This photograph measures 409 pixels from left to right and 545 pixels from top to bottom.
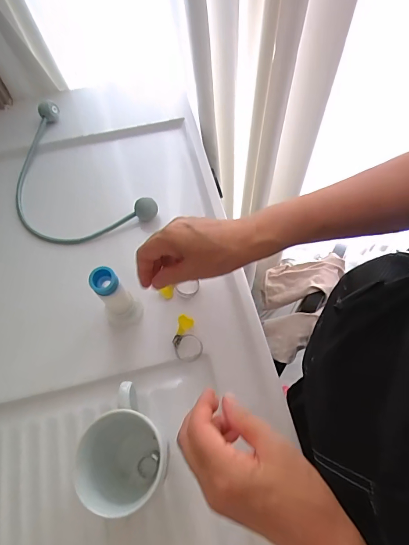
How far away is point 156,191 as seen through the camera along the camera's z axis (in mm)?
869

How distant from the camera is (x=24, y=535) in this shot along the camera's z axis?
35.9 cm

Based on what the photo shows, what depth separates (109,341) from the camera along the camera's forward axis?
0.445 m

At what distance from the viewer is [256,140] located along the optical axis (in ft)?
2.550

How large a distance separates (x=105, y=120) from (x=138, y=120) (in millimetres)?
65

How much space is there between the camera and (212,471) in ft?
0.784

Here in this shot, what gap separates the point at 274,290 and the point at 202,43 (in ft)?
1.574

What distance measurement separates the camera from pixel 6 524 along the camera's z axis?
36.7 centimetres

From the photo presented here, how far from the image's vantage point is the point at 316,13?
57.1cm

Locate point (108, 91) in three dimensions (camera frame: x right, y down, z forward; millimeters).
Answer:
(-179, -338, 655)

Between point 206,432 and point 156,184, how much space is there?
0.694 metres

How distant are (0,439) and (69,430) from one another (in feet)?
0.273

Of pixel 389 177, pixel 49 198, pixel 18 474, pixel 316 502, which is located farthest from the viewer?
pixel 49 198

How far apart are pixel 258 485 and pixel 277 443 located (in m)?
0.033

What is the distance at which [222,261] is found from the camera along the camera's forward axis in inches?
13.53

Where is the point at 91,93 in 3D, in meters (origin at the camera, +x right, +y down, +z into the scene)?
(-0.211, -0.334, 0.655)

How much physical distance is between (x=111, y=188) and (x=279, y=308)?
474mm

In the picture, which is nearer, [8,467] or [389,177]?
[389,177]

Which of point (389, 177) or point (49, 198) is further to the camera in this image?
point (49, 198)

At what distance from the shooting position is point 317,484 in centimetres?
24.2

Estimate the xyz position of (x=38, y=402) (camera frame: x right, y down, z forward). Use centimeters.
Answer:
(-19.6, 15.4, 41.4)

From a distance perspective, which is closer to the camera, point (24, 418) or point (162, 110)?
point (24, 418)

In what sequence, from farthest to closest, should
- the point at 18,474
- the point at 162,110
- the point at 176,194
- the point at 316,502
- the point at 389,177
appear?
the point at 176,194
the point at 162,110
the point at 18,474
the point at 389,177
the point at 316,502
